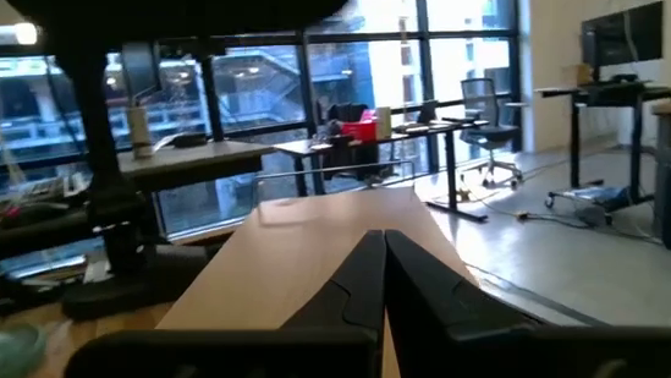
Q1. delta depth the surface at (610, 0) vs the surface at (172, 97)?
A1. 0.87 m

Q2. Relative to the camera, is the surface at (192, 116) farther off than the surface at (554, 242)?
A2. yep

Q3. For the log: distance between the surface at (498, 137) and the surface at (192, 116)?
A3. 2.74 m

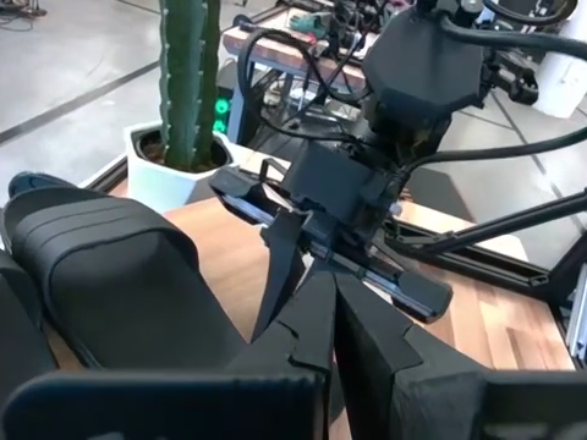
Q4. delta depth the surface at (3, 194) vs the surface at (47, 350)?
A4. 1.57 m

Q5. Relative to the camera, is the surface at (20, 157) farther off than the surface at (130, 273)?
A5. yep

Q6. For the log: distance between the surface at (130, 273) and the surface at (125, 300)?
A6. 0.02 m

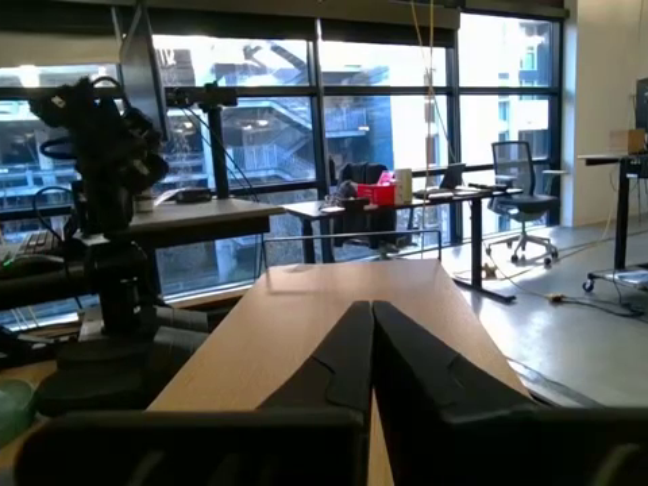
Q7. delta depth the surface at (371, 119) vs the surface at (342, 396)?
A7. 3.82 m

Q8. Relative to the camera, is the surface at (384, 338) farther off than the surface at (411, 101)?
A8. nope

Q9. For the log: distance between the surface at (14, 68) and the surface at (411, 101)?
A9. 3.01 m

